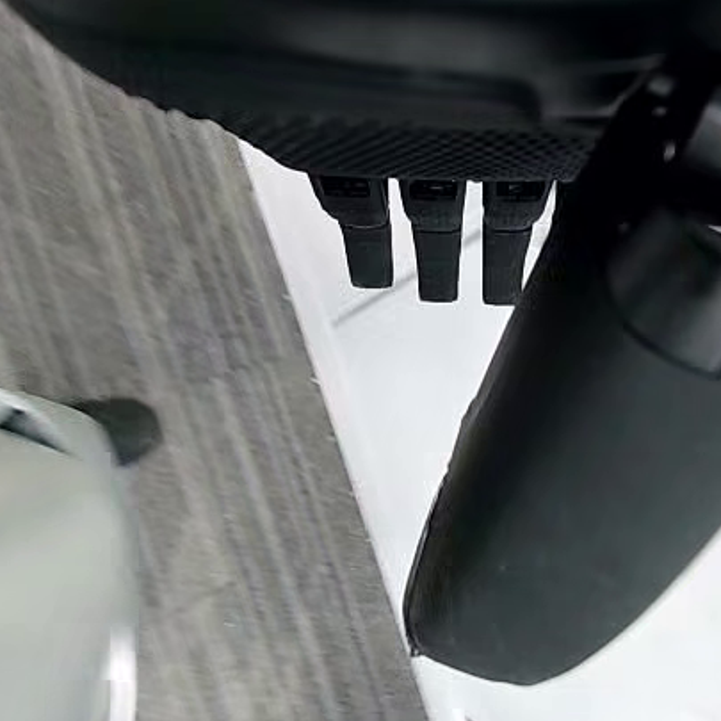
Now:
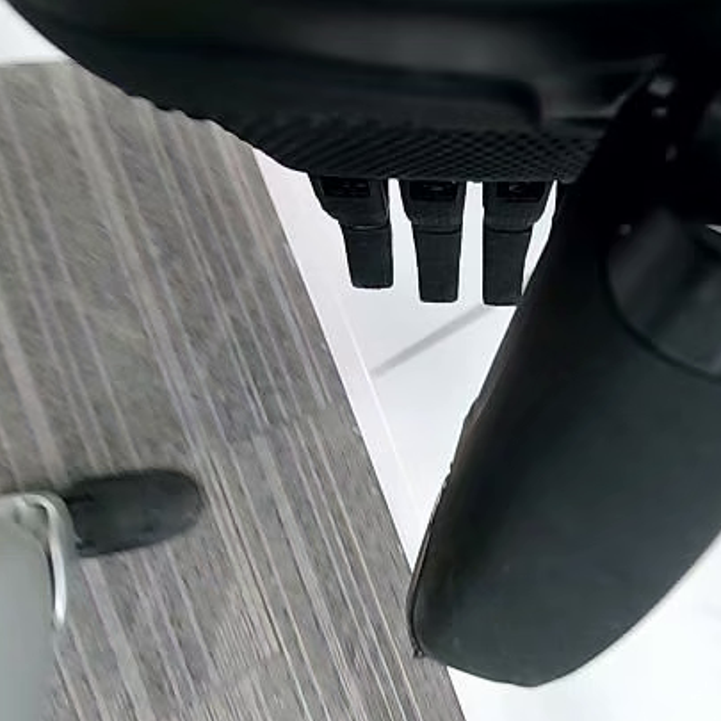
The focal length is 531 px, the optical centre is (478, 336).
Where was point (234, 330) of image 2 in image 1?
[195, 274]
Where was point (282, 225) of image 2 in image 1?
[249, 174]
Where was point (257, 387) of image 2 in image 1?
[217, 331]
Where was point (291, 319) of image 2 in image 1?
[254, 267]
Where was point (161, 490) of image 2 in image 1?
[117, 421]
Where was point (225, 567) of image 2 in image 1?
[180, 500]
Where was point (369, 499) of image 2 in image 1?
[325, 446]
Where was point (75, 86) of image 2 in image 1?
hidden
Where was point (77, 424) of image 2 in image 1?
[34, 355]
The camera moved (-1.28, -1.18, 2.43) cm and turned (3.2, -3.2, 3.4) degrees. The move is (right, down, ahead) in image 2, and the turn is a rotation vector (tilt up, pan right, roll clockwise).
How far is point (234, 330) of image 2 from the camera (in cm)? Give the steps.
Same point in image 1: (195, 274)
Lens distortion: small
With the camera's turn undone = (195, 274) rotated by (-3.2, 3.2, -3.4) degrees = (231, 321)
Disparity in y = 321 − 330 = -9 px, too small to triangulate
Estimated depth ≈ 58.5 cm
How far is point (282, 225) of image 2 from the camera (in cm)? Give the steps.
Same point in image 1: (249, 174)
Lens distortion: small
With the camera's turn undone = (249, 174) rotated by (-3.2, 3.2, -3.4) degrees = (278, 222)
Disparity in x = 278 − 282 = -4 px, too small to triangulate
Estimated depth ≈ 63.8 cm
